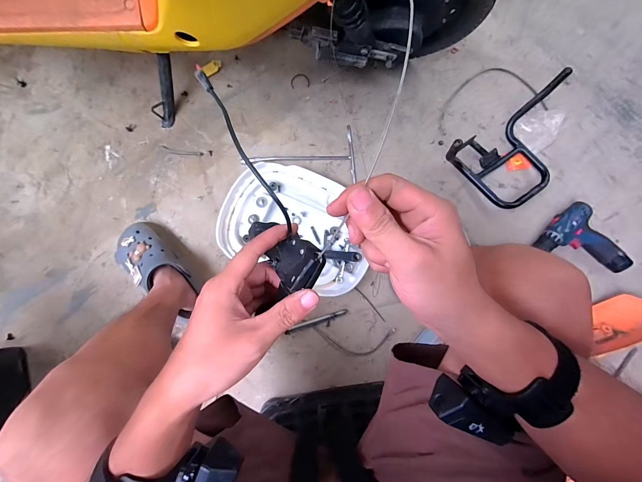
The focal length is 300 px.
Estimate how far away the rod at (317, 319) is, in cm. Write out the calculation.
Opposite edges: (286, 330), (348, 311)
Real size across the view ≈ 15.0 cm
Size in pixels = sqrt((348 - 286)^2 + (330 - 311)^2) = 65 px
Depth = focal length * real size / size in pixels = 300 * 15.0 / 65 = 69.2 cm
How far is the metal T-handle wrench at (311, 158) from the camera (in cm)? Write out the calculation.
Opposite edges: (251, 162), (351, 128)
Real size across the view ≈ 26.4 cm
Size in pixels = sqrt((351 - 251)^2 + (162 - 128)^2) = 106 px
Depth = focal length * real size / size in pixels = 300 * 26.4 / 106 = 74.7 cm
